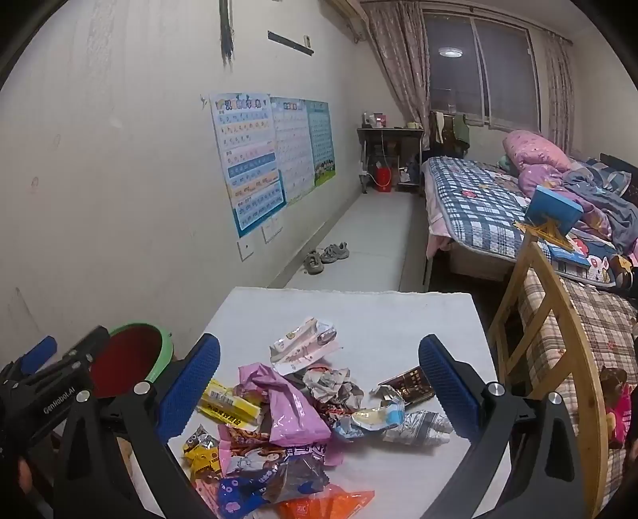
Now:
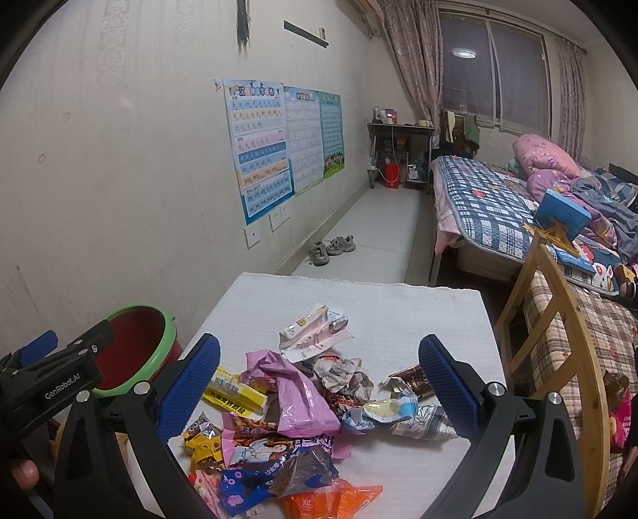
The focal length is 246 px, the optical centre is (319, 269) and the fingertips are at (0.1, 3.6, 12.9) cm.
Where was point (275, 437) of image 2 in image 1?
[268, 446]
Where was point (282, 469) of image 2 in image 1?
[274, 476]
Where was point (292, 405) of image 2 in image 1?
[283, 416]
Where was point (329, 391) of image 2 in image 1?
[319, 401]
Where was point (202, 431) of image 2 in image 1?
[200, 443]
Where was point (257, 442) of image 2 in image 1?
[252, 451]
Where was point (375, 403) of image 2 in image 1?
[364, 412]
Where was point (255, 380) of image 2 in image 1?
[249, 393]
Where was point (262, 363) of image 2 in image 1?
[254, 376]
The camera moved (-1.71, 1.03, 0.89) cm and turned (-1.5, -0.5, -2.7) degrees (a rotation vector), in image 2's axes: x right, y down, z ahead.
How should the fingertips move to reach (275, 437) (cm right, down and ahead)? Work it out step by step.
Match in image 1: (268, 446)
Lens distortion: too large to triangulate
Estimated depth ≈ 22.3 cm
Right of the camera ≈ -4.9 cm
Down from the camera ≈ 18.7 cm
From the fingertips = (right, down, depth) - fingertips = (-4.9, 18.7, 22.3) - (0.1, 3.6, 12.9) = (-5.0, 15.1, 9.4) cm
Between the fingers? no
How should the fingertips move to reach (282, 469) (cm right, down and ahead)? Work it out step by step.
Match in image 1: (274, 476)
Lens distortion: too large to triangulate
Estimated depth ≈ 16.8 cm
Right of the camera ≈ -3.4 cm
Down from the camera ≈ 18.4 cm
From the fingertips = (right, down, depth) - fingertips = (-3.4, 18.4, 16.8) - (0.1, 3.6, 12.9) = (-3.5, 14.8, 3.9) cm
Between the fingers? no
